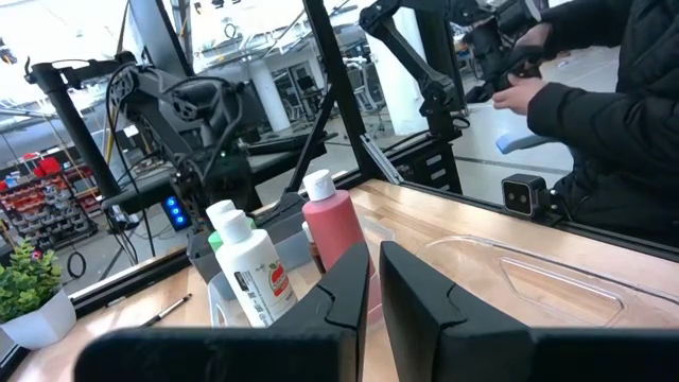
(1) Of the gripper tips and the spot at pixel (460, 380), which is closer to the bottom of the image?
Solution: The spot at pixel (460, 380)
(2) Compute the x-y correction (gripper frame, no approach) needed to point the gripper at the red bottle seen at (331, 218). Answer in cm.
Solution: left: 2.2 and down: 8.3
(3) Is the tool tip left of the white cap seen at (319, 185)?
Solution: No
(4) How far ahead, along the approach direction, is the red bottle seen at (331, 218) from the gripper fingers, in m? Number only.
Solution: 0.216
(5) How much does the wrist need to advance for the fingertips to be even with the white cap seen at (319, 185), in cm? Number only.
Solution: 23.5
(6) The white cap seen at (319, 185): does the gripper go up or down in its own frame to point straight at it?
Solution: down
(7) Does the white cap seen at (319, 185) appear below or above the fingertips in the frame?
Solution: Above
